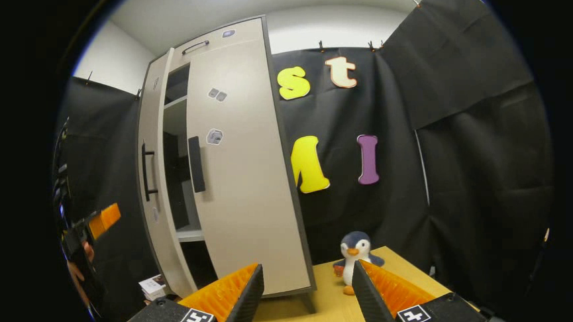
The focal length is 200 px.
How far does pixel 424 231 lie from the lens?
882 mm

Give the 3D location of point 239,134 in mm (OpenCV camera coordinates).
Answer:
(-108, -72, 453)

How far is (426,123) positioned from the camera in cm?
85.8

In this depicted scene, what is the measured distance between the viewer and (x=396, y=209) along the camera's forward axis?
0.93 m

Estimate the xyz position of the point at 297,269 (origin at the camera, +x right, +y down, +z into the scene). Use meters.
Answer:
(0.021, 0.275, 0.393)

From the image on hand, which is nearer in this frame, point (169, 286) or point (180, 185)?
point (169, 286)

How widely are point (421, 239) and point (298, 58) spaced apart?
143.9 centimetres

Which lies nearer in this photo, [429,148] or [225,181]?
[225,181]

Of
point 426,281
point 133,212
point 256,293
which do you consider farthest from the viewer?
point 133,212

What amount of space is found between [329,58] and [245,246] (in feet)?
4.02

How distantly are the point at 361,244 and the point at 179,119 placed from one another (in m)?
0.77

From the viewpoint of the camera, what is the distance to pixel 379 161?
977 mm

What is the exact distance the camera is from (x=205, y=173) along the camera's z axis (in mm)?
440

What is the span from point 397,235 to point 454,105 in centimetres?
86.6

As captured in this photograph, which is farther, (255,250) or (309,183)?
(309,183)

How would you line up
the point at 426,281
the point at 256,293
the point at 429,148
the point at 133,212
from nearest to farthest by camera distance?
the point at 256,293 < the point at 426,281 < the point at 133,212 < the point at 429,148

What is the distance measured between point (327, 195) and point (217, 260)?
2.201 feet

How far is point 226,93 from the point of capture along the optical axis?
0.47 m

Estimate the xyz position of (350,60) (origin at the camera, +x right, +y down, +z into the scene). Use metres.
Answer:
(0.377, -0.761, 1.067)

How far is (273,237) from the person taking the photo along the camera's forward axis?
410 mm

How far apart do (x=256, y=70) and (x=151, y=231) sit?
0.57m

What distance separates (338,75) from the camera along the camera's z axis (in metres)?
1.05

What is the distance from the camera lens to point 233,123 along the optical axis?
458 mm
